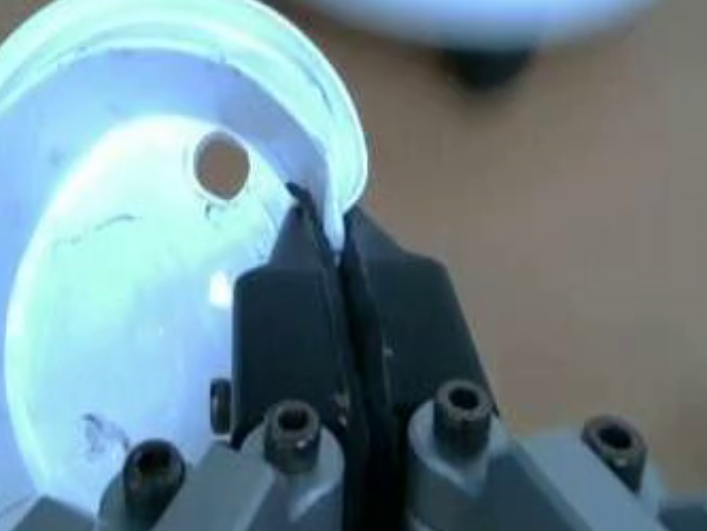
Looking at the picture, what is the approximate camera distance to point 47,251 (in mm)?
151

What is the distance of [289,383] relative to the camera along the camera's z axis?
3.99 inches

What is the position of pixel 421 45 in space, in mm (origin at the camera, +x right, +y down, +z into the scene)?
(43, -108, 457)

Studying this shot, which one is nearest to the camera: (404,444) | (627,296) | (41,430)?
(404,444)

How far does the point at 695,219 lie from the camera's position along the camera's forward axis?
42.3 centimetres

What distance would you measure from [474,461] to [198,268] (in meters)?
0.079

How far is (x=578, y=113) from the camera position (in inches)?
17.68

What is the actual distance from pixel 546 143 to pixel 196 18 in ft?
1.054

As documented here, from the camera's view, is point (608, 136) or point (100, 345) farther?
point (608, 136)

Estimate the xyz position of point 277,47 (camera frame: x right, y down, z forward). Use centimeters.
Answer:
(-1.7, -3.7, 15.3)

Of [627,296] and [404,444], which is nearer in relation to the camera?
[404,444]

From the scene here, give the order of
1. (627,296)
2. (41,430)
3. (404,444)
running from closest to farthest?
(404,444)
(41,430)
(627,296)

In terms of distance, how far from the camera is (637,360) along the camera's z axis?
37.3cm

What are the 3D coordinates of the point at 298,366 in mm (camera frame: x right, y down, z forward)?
(-9, 11, 104)

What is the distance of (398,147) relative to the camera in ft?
1.358

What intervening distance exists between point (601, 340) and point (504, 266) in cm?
5.6

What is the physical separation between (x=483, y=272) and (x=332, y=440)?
29.7cm

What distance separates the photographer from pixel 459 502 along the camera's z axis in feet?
0.304

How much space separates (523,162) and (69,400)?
32.8 cm

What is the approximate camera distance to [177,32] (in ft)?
0.489

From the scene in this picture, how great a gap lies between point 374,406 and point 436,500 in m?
0.016

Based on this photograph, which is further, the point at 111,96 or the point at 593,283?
the point at 593,283

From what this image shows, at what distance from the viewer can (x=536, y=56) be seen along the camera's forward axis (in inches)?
18.44
